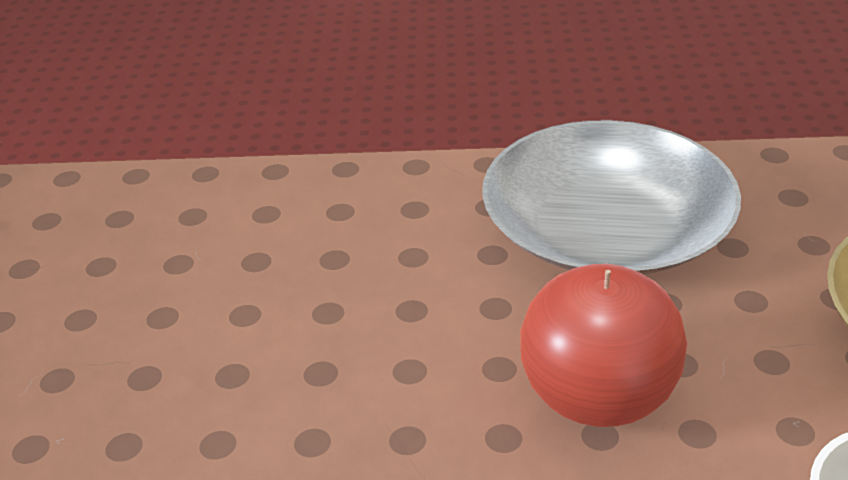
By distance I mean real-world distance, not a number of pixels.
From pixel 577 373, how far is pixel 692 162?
0.242 m

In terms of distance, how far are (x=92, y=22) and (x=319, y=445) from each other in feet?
6.783

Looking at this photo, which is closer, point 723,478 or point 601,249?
point 723,478

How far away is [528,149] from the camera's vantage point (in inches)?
28.03

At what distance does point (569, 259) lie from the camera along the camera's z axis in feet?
2.131

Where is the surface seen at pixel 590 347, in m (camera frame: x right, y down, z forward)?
(0.079, 0.051, 0.505)

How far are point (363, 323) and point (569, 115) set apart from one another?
1444 millimetres

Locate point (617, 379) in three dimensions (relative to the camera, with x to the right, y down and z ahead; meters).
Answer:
(0.092, 0.066, 0.505)

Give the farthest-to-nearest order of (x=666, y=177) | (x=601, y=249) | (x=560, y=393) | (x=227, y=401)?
(x=666, y=177) > (x=601, y=249) > (x=227, y=401) > (x=560, y=393)

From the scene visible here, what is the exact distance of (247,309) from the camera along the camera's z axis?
637mm

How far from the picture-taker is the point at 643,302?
0.515 meters

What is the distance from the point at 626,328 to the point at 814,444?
0.398 feet

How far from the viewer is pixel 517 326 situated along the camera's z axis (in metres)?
0.614

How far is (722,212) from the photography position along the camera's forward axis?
2.146 feet

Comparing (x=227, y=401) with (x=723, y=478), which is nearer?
(x=723, y=478)

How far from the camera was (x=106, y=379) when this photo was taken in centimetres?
59.7

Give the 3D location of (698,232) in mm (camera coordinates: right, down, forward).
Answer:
(169, -5, 656)

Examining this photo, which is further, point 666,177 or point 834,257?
point 666,177

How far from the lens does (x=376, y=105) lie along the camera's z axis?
2.066 metres

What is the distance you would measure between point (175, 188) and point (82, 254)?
8.4 centimetres

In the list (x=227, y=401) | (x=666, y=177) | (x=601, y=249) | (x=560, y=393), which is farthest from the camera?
(x=666, y=177)

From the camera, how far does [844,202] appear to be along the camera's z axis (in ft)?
2.263

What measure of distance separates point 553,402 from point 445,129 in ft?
4.878
